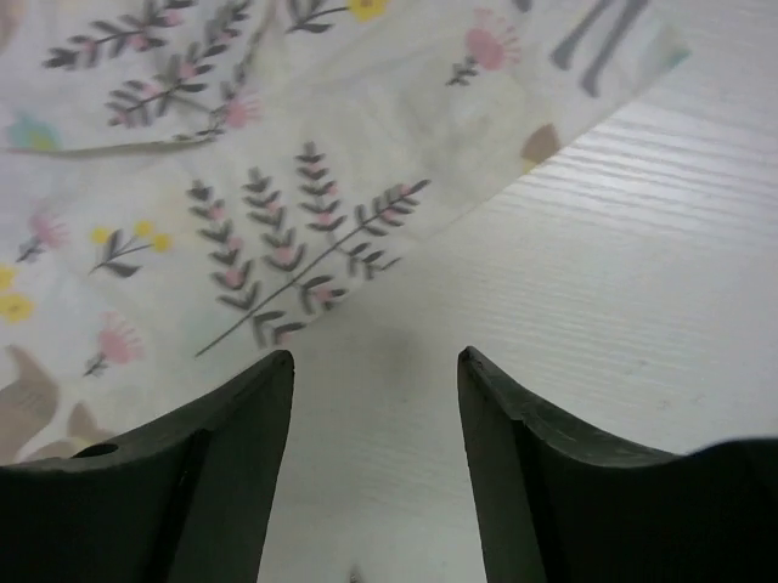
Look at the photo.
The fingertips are 4.2 centimetres off the tabletop.
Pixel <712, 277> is 0.0 centimetres above the tabletop.
